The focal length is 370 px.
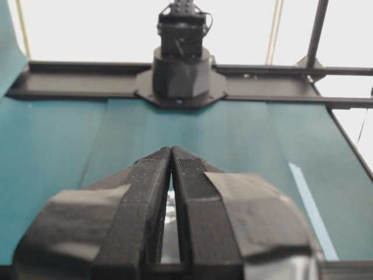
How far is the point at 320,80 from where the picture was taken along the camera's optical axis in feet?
2.97

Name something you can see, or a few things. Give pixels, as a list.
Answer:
- bag (170,221)

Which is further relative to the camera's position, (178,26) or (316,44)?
(316,44)

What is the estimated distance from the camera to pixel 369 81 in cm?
89.8

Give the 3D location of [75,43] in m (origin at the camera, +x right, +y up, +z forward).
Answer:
(-0.391, 0.357, 1.395)

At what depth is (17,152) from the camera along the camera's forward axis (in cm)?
61.0

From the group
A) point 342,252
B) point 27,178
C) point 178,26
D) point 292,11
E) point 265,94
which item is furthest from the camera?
point 292,11

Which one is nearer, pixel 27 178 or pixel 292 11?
pixel 27 178

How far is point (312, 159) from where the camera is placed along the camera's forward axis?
24.25 inches

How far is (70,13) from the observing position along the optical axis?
1.34 metres

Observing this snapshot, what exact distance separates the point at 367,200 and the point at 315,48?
496 mm

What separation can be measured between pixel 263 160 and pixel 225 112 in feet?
0.57

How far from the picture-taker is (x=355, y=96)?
31.19 inches

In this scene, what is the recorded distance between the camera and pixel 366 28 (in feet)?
4.54

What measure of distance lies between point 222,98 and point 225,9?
2.320 ft

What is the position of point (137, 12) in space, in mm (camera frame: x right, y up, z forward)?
(-153, 451, 1328)

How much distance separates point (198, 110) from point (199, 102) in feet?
0.05

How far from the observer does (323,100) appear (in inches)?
30.97
